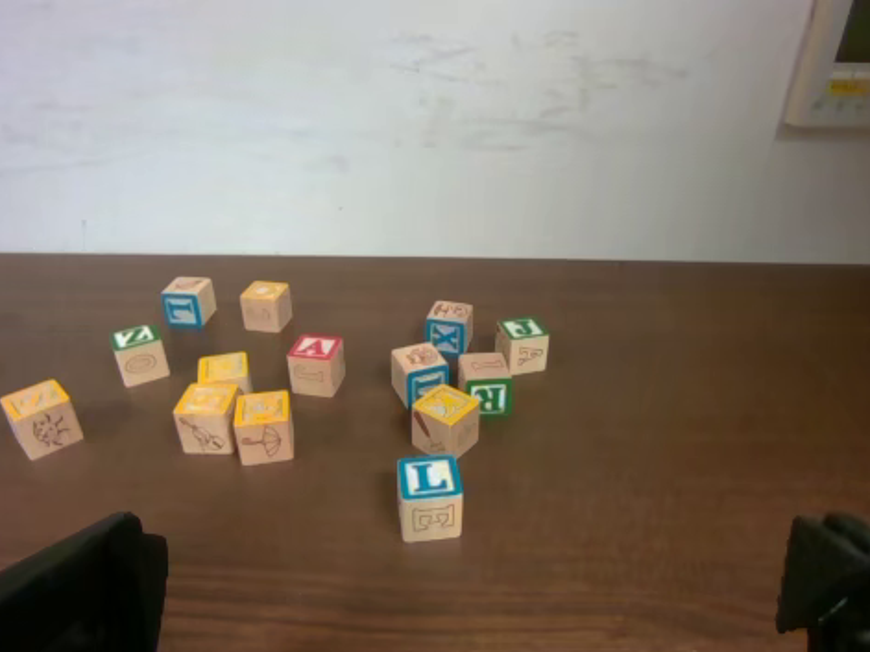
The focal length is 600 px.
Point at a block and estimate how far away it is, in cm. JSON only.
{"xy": [425, 473], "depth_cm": 30.6}
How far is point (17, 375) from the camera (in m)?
0.430
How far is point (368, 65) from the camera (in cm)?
54.1
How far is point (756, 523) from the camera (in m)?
0.322
